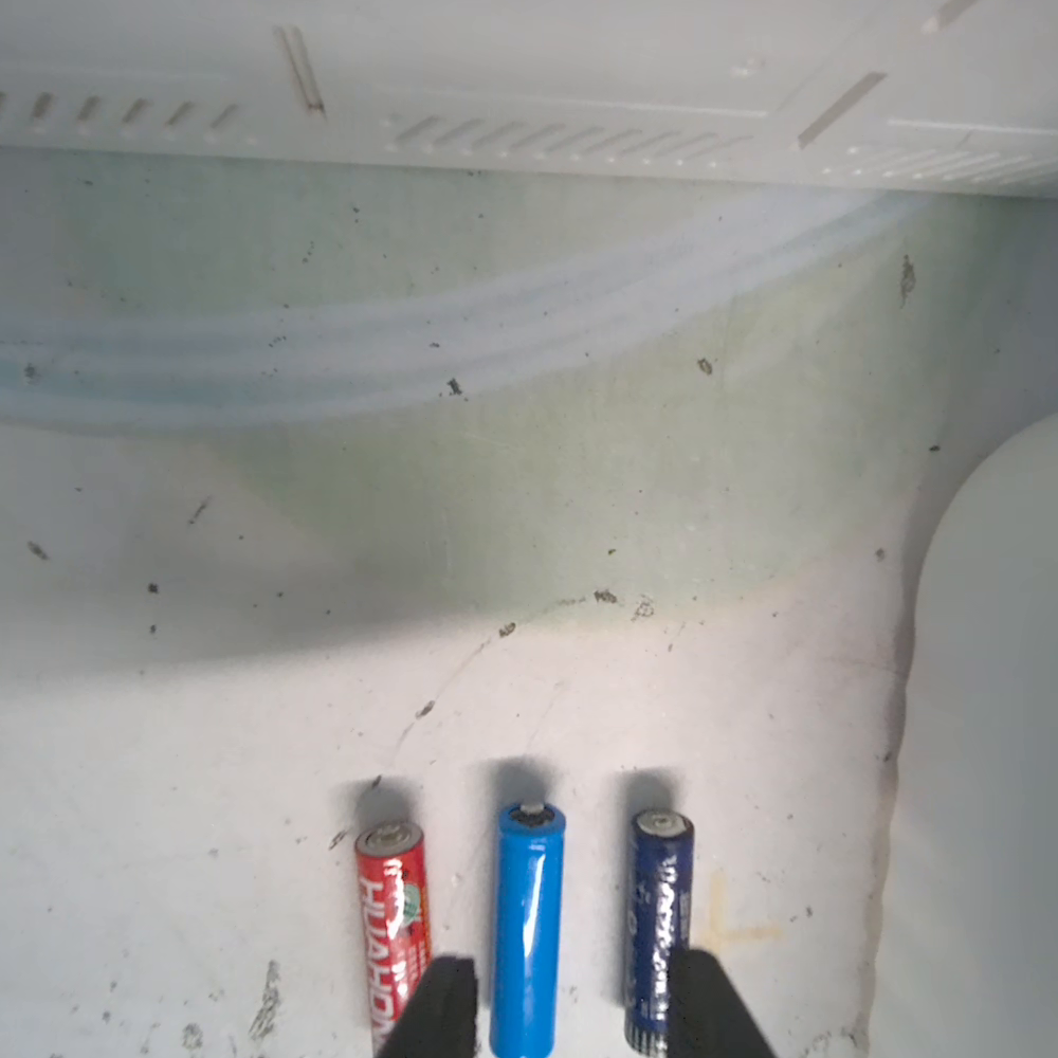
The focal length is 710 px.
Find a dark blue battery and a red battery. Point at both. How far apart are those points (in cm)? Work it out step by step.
Dark blue battery: pixel (659, 892), depth ≈ 14.6 cm
Red battery: pixel (391, 847), depth ≈ 13.7 cm
Difference across the image ≈ 5.4 cm
Depth difference = 14.6 − 13.7 = 0.9 cm
Total distance = √(difference across the image² + depth difference²) = √(5.4² + 0.9²) = 5.5 cm
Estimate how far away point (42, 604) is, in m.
0.13
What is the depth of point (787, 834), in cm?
16.2
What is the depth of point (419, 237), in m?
0.13
